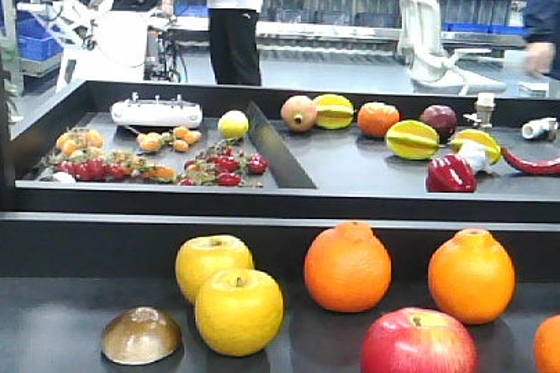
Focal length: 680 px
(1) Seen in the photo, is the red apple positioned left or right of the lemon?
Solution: right
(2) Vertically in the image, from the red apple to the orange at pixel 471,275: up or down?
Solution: up
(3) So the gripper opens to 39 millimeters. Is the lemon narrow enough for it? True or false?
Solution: False.
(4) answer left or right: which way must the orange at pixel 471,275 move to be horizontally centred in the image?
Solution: left
